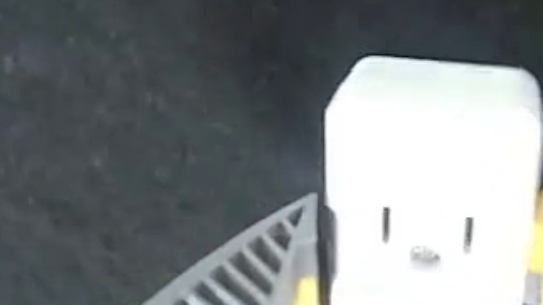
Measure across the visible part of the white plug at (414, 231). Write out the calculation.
Actual span ≈ 2.9 cm
Edges: (334, 225), (530, 242)
Span in pixels = √((530 − 334)² + (242 − 225)²) = 197 px
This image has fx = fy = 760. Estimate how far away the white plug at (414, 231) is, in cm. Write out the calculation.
Distance = focal length × actual span / span in pixels = 760 × 2.9 / 197 = 11.2 cm
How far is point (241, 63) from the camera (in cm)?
12.5
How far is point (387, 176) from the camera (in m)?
0.110
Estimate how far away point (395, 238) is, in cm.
11.5
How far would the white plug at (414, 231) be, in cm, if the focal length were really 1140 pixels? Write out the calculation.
Distance = focal length × actual span / span in pixels = 1140 × 2.9 / 197 = 16.8 cm
